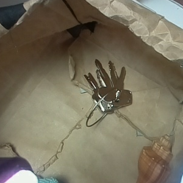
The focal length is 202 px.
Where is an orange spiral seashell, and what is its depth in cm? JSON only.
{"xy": [151, 167], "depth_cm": 18.6}
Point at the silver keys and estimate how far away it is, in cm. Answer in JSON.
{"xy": [107, 88], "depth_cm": 22.8}
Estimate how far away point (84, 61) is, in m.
0.23
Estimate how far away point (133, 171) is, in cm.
20.8
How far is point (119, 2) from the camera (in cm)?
12.7
